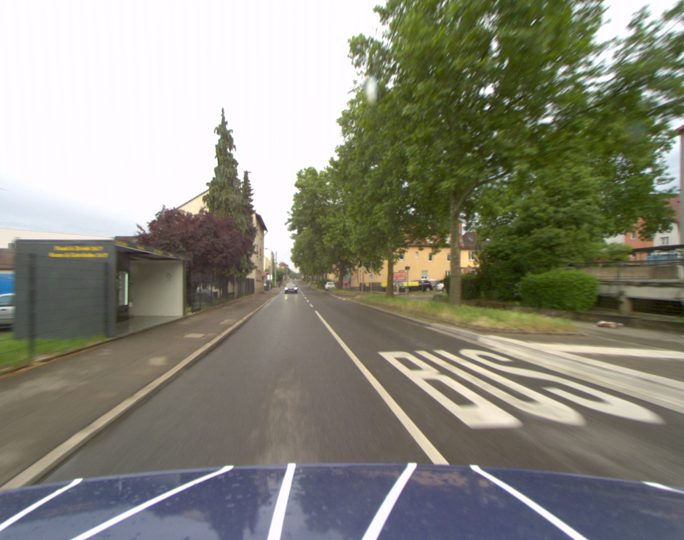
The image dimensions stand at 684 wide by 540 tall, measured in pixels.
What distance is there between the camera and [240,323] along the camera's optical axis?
14.0 m

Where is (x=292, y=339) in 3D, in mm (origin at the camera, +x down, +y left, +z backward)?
(2043, 1536, -10255)

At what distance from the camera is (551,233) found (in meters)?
19.7

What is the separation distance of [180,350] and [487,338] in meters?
7.60

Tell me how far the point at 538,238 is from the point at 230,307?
17.2 meters

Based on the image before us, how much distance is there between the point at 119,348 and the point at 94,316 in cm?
106

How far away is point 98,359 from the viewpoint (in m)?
6.54

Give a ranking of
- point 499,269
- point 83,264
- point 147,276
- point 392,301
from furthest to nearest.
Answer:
point 499,269 → point 392,301 → point 147,276 → point 83,264

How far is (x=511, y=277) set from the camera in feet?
70.1

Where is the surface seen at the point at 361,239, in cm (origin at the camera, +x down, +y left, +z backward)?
(-200, -107, -2420)

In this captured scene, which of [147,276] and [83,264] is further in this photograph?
[147,276]

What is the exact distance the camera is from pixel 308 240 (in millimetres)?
67956

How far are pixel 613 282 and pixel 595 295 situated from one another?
1.58 metres

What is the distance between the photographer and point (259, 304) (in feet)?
80.7

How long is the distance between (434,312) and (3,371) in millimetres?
12470

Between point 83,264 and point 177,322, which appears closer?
point 83,264

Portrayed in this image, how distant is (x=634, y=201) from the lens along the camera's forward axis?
3427cm

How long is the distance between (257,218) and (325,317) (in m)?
28.9

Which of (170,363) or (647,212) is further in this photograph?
(647,212)

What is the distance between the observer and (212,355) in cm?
809

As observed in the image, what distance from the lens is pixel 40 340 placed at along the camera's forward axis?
25.5 ft

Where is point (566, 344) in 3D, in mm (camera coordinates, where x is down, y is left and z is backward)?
(1787, -5172, -9223)

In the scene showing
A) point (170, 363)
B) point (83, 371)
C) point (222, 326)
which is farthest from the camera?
point (222, 326)
